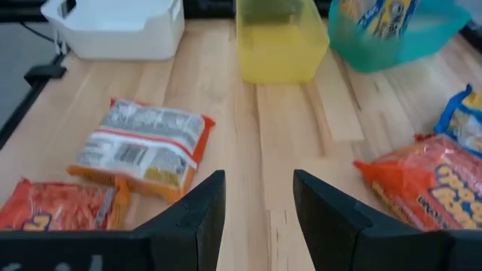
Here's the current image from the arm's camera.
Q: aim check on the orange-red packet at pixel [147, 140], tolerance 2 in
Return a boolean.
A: False
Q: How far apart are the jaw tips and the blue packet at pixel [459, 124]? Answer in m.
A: 0.318 m
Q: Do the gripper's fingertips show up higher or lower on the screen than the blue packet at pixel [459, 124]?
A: Lower
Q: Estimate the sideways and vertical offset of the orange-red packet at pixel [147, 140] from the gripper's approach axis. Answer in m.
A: Left 0.112 m, down 0.043 m
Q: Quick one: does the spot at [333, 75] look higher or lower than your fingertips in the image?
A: Higher
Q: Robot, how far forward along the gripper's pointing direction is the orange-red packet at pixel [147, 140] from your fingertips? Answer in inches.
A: 6.1 in
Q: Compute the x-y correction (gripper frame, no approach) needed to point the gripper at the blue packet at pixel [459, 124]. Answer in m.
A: Right 0.256 m, down 0.033 m
